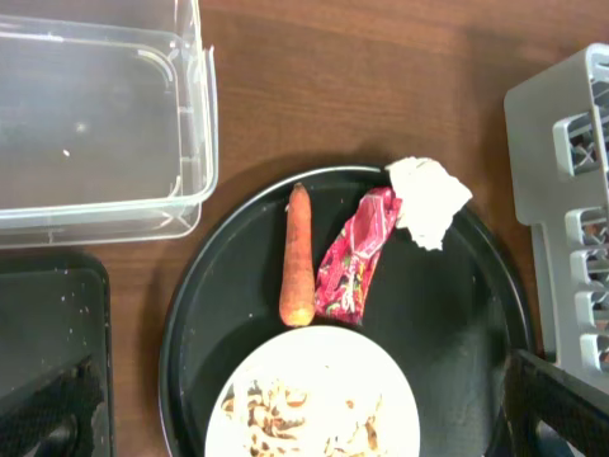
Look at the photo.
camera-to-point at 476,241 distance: 0.436 meters
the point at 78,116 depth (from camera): 0.350 meters
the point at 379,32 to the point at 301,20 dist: 0.093 meters
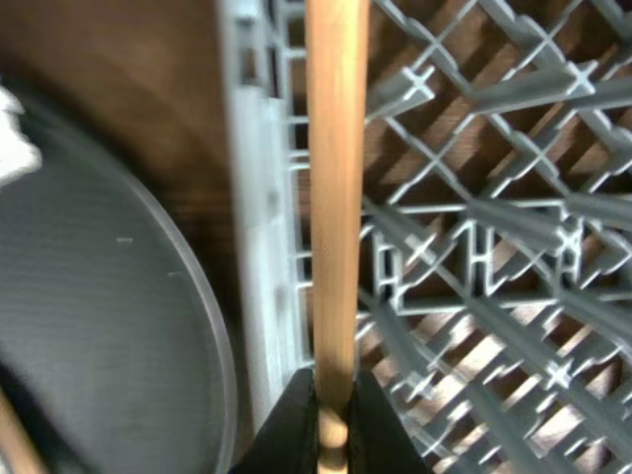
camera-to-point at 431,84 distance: 0.213 meters
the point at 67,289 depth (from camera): 0.237 meters
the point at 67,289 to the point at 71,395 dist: 0.065 meters
